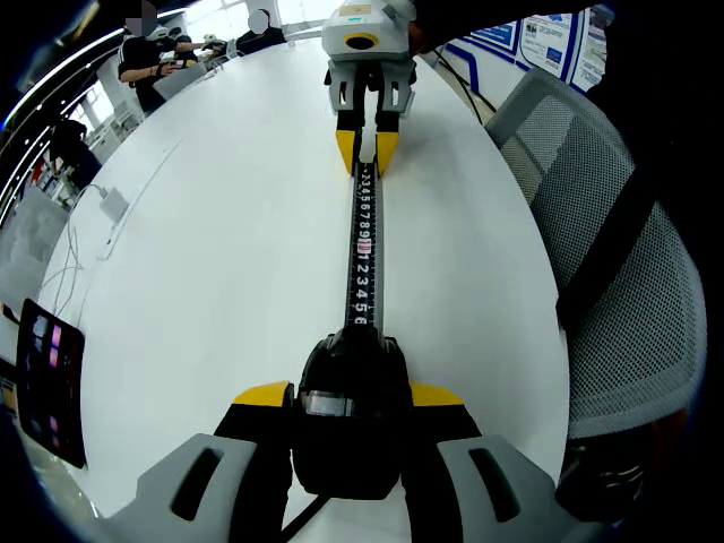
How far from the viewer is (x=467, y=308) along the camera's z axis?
0.598 feet

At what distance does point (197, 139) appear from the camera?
33.5cm

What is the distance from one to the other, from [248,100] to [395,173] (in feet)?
1.413

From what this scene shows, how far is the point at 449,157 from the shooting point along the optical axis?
263mm

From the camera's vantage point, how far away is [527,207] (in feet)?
0.747

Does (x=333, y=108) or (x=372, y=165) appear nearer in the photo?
(x=333, y=108)

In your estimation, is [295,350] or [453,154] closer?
[295,350]

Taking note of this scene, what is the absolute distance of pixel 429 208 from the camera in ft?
0.742

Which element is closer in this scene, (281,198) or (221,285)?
(221,285)

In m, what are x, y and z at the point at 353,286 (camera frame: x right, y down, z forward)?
(-0.001, 0.008, 0.186)

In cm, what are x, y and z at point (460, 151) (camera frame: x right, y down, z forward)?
(14.5, -17.1, 27.1)

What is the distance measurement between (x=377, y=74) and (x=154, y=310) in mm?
346

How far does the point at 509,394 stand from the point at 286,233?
0.814 feet

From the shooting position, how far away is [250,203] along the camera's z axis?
0.240m

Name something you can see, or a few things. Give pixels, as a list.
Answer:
- grey mesh chair (634, 283)
- black tape measure case (350, 410)

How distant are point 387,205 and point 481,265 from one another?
10.8cm

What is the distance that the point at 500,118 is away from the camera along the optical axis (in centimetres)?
25.6

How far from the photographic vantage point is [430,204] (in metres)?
0.229
